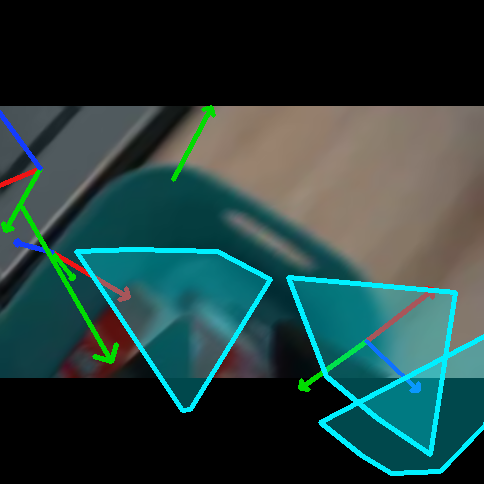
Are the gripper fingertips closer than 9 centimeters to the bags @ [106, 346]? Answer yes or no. no
